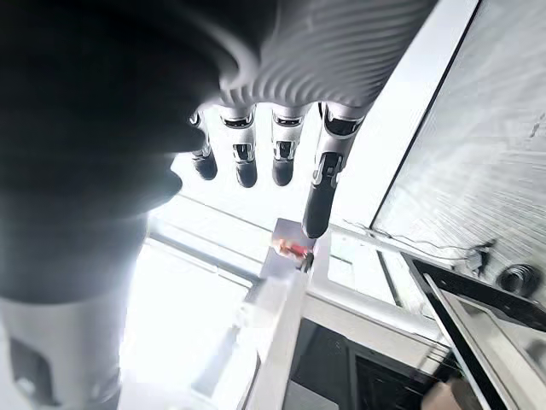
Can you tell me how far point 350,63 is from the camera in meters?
0.07

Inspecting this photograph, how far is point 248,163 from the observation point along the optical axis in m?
0.20

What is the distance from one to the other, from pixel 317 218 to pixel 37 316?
0.13m

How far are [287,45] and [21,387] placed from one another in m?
0.14

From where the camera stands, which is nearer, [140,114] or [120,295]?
[140,114]

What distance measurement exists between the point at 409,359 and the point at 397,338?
0.06 meters

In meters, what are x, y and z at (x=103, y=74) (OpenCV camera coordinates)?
(-0.025, -0.023, 0.043)

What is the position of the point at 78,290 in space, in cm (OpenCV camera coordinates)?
(-4.2, 1.7, 6.3)

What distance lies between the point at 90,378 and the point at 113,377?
0.01m

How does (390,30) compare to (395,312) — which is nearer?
(390,30)

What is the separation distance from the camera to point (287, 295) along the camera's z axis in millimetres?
567

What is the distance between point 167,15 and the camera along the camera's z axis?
0.04m

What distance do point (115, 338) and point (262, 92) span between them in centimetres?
9.9

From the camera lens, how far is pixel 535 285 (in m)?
0.88

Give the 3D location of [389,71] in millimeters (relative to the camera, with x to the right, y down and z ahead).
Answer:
(37, -42, 78)

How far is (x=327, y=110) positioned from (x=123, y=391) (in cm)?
100.1

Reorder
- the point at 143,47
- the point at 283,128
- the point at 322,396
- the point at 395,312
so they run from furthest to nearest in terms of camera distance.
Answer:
the point at 395,312
the point at 322,396
the point at 283,128
the point at 143,47

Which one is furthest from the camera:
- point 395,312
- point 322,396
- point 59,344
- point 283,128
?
point 395,312

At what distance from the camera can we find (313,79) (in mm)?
74

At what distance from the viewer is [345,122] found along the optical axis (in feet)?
0.35

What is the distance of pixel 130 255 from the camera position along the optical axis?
0.219ft

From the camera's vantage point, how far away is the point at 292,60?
2.62 inches

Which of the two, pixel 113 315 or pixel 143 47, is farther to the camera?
pixel 113 315
